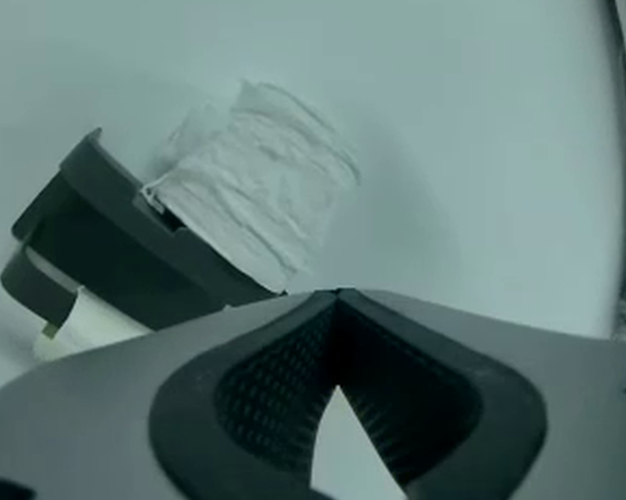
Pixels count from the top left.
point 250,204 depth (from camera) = 18 centimetres
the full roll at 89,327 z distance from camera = 16 centimetres
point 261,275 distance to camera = 19 centimetres
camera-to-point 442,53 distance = 35 centimetres
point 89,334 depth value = 16 centimetres
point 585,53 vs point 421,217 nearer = point 421,217
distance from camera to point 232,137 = 18 centimetres
